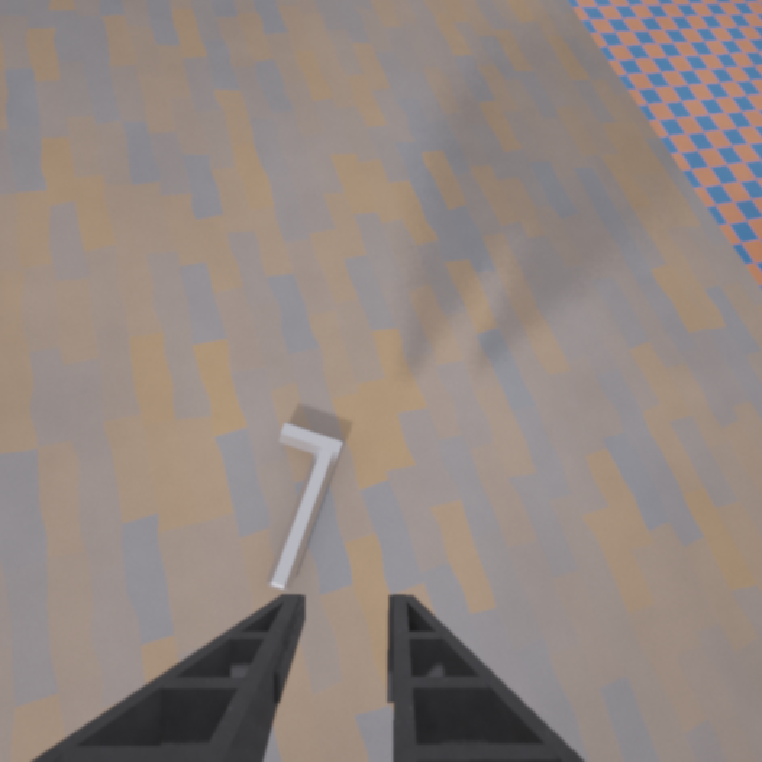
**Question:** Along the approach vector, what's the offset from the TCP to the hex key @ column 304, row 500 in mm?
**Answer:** about 65 millimeters

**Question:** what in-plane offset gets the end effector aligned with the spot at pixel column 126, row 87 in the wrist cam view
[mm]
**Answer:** left: 115 millimeters / up: 179 millimeters

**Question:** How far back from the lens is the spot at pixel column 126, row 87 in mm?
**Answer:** about 282 millimeters

